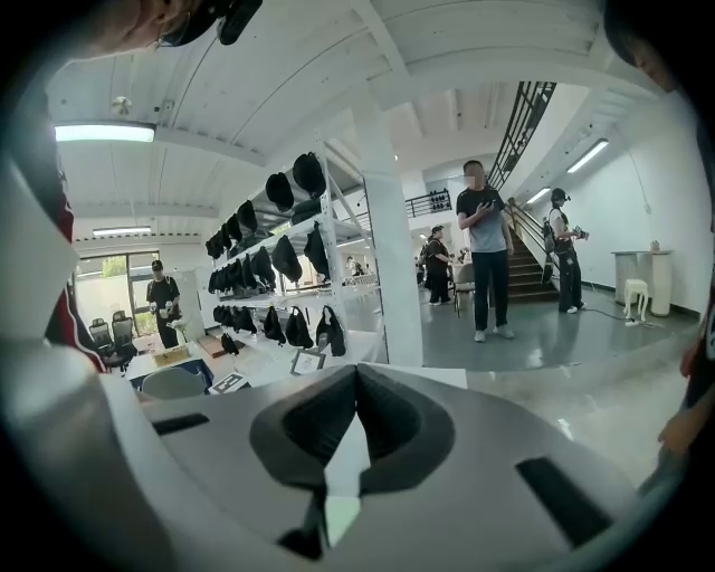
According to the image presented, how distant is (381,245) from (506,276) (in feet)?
4.292

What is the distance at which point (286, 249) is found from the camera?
0.880m

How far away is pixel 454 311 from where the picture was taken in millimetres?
2511

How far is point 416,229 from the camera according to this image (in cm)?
509.9

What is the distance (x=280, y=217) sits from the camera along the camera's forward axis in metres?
1.608

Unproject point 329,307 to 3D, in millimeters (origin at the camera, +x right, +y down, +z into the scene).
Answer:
(-138, 119, 812)

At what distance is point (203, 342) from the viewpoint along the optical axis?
289.9 cm

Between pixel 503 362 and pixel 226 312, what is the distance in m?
2.662

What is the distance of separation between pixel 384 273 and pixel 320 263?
1.685 feet

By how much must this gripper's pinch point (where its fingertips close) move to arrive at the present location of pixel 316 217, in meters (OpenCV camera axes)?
(-0.193, -0.381, 0.683)

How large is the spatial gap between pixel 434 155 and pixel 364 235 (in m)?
5.768

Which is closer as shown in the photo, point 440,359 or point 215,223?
point 440,359

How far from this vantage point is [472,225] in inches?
53.21

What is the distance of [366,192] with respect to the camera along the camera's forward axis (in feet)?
3.668

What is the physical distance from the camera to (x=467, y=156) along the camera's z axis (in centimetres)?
418.8

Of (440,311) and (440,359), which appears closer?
(440,359)

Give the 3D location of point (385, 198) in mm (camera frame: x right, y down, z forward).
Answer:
(197, -584, 1072)

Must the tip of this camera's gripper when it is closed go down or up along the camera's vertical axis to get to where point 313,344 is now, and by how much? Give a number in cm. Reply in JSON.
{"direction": "down", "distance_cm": 30.3}

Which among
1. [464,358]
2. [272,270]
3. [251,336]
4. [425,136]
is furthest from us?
[425,136]

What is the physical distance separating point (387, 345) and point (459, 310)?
78.02 inches

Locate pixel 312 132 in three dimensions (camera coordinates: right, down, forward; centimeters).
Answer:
(-45.7, -154.3, 134.6)

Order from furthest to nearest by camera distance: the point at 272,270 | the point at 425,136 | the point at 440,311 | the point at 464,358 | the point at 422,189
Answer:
the point at 422,189
the point at 425,136
the point at 440,311
the point at 464,358
the point at 272,270

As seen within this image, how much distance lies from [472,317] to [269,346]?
246.3 cm

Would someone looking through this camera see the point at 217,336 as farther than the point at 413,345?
Yes

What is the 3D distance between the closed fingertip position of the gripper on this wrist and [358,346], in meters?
1.136

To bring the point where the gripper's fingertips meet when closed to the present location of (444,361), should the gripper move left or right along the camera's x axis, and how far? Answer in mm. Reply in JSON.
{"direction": "right", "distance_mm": 781}

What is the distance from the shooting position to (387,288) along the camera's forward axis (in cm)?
113.5
